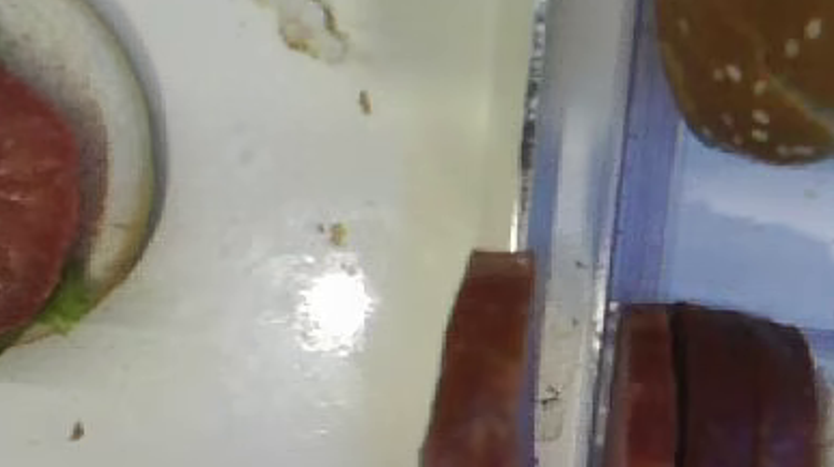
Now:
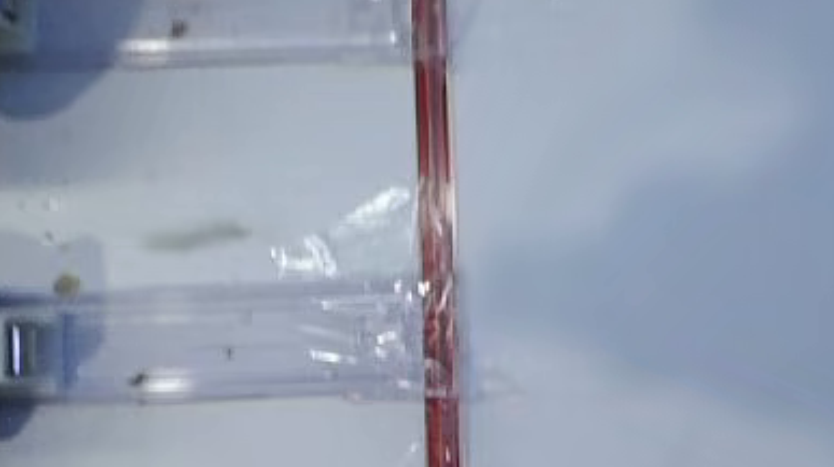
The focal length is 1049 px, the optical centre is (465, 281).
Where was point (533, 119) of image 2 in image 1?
out of view
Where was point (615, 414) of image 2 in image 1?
out of view
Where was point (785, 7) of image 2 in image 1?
out of view
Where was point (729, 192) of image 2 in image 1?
out of view
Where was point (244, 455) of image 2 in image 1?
out of view
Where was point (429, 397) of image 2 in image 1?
out of view
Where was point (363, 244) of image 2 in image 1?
out of view
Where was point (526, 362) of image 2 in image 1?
out of view
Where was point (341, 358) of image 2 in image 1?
out of view
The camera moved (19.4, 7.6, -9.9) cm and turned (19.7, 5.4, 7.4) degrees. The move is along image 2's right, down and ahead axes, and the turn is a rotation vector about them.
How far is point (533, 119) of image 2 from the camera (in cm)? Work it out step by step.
Match in image 1: out of view, so can't triangulate
Depth by eye ~ 33.4 cm
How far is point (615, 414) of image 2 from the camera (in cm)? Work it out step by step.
Match in image 1: out of view, so can't triangulate
Depth by eye ~ 32.5 cm
